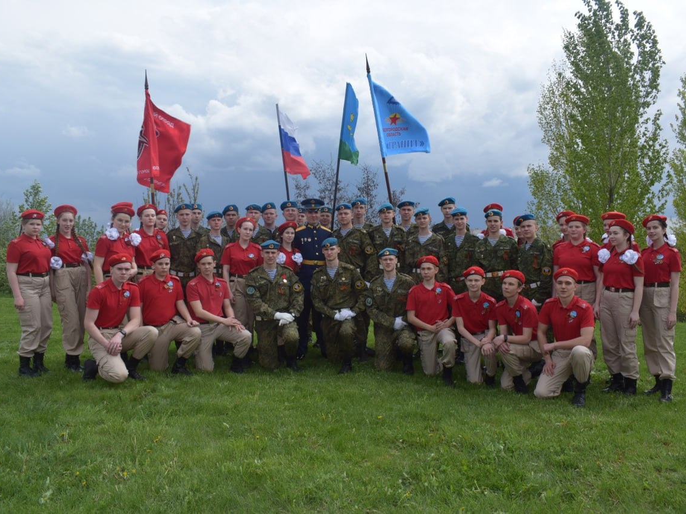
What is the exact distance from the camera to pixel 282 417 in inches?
217

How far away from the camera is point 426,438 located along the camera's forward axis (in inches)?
192

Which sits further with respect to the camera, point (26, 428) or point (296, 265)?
point (296, 265)

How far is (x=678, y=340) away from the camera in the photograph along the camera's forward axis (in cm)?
1105

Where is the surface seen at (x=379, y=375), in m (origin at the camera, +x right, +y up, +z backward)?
(0.52, -1.68, -7.43)

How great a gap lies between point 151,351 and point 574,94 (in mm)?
15585

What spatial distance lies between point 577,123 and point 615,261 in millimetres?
12290

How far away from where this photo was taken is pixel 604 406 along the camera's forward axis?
19.3ft

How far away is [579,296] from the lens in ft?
22.8

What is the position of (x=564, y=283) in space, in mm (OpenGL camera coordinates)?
(2620, -318, -6171)

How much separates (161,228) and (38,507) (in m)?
5.37

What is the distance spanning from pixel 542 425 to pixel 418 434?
1309 millimetres

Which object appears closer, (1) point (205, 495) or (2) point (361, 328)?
(1) point (205, 495)

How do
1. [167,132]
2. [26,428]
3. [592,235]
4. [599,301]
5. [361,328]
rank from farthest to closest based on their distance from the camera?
[592,235] > [167,132] > [361,328] > [599,301] > [26,428]

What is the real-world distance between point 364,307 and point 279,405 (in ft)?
8.20

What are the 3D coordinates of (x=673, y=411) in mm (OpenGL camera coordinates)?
(3623, -1700, -5691)

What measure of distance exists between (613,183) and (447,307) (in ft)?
40.0

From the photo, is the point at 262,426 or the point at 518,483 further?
the point at 262,426

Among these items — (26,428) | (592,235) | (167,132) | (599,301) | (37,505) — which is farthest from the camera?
(592,235)

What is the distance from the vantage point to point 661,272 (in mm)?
6321

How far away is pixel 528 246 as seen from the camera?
7537 mm

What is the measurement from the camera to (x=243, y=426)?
5.24 m

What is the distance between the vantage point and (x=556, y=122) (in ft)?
78.0
